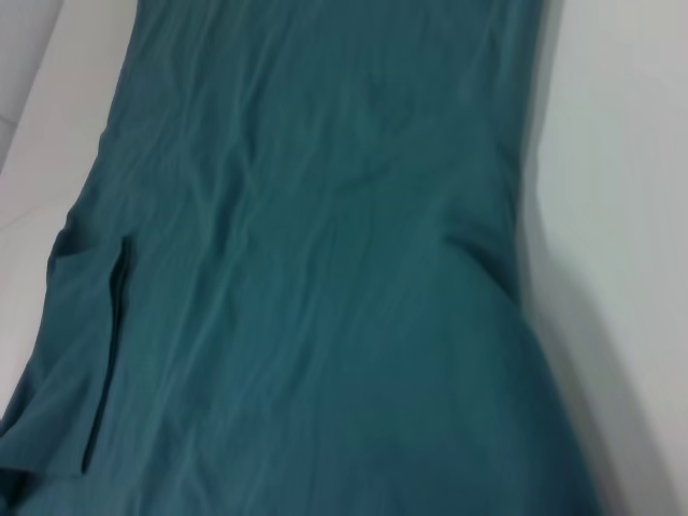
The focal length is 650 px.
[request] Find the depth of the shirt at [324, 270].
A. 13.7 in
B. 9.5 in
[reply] A
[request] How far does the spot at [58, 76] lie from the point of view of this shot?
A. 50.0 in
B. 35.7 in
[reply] B
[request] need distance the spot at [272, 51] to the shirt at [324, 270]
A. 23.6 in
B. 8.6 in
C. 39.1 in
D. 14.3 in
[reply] B
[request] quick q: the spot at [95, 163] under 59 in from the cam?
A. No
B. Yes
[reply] B
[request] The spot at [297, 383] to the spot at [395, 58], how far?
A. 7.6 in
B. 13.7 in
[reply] A
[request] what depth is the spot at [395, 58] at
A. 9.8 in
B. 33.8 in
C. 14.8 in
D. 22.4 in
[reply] C
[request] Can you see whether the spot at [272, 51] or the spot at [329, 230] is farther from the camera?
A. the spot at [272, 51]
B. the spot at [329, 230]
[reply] A
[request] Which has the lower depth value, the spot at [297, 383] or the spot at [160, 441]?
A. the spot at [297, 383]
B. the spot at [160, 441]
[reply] A
